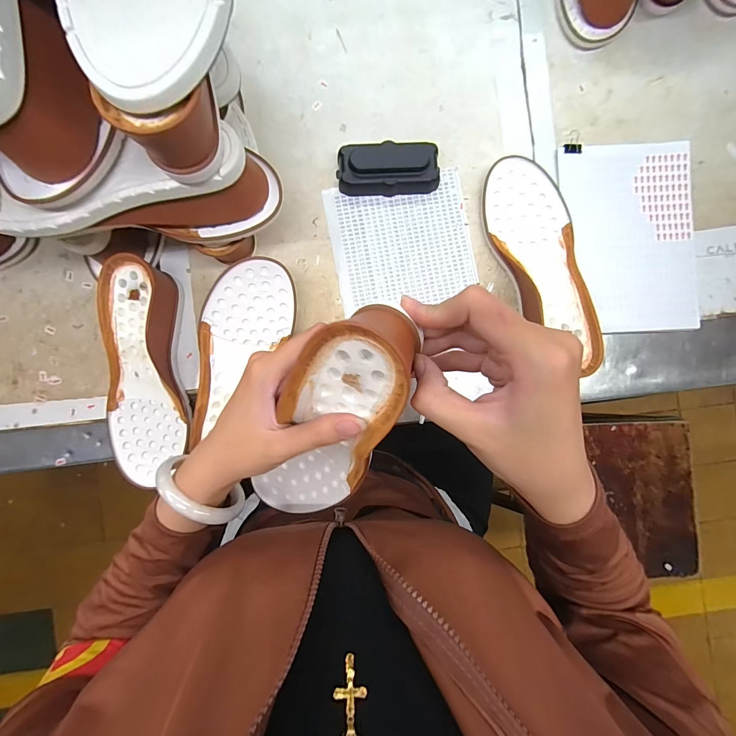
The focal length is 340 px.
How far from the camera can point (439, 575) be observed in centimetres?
21.4

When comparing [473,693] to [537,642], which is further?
[537,642]

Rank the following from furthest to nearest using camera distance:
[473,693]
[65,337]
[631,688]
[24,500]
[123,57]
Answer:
1. [24,500]
2. [65,337]
3. [631,688]
4. [123,57]
5. [473,693]

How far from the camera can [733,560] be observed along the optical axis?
1.196 m

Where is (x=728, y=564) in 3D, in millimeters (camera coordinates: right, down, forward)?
(1253, 684, 1197)

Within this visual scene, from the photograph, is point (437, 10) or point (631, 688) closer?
point (631, 688)

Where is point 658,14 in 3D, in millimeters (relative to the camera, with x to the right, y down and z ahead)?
(332, -404, 394)

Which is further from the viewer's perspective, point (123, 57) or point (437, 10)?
point (437, 10)

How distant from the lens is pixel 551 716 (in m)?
0.165

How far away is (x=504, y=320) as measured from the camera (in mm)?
163

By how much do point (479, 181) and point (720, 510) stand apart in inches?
62.91

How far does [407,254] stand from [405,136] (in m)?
0.132

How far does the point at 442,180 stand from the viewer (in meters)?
0.389

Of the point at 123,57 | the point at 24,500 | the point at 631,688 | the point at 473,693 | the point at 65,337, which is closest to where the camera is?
the point at 473,693

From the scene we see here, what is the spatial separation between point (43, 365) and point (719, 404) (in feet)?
5.928

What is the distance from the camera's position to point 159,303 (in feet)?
1.099

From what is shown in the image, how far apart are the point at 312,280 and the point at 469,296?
0.250m

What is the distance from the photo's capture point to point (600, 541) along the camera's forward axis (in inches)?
8.62

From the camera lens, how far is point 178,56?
18.1 cm

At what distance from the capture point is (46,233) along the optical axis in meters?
0.253

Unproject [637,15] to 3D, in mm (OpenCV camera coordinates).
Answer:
(307, -402, 393)

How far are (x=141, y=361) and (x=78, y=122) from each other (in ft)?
0.680

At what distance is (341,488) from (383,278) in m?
0.227
